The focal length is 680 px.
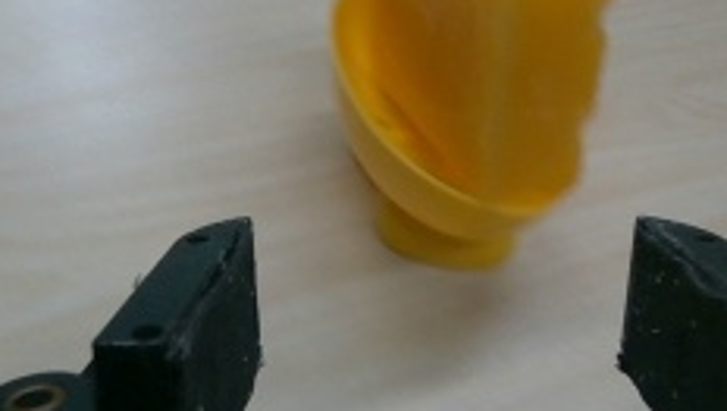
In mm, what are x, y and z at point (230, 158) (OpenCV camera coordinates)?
(-51, -18, 262)

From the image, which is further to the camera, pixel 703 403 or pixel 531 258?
pixel 531 258

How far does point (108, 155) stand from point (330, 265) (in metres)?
0.093

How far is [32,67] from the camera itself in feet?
0.915

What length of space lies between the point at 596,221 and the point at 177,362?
0.232m

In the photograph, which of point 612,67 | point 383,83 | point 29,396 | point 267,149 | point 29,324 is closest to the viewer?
point 29,396

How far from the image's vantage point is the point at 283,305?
0.219 m

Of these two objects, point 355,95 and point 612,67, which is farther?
point 612,67

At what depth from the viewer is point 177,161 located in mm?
256

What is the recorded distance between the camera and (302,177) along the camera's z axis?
261mm

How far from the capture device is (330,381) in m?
0.203

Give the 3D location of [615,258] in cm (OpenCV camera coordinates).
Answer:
(9.7, 2.1, 25.8)

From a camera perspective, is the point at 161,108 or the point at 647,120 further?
the point at 647,120

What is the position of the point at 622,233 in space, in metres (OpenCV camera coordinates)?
(0.104, 0.011, 0.268)

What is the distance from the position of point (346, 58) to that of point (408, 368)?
10.1cm

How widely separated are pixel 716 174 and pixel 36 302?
281 millimetres

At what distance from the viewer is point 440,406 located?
204mm

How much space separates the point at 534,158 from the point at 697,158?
6.51 inches

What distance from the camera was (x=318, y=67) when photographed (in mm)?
312

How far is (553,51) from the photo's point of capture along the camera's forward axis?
0.171m

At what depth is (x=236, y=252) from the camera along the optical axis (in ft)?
0.297

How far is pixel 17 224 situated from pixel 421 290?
135 millimetres

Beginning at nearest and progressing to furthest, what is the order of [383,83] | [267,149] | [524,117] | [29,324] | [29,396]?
[29,396] < [524,117] < [29,324] < [383,83] < [267,149]
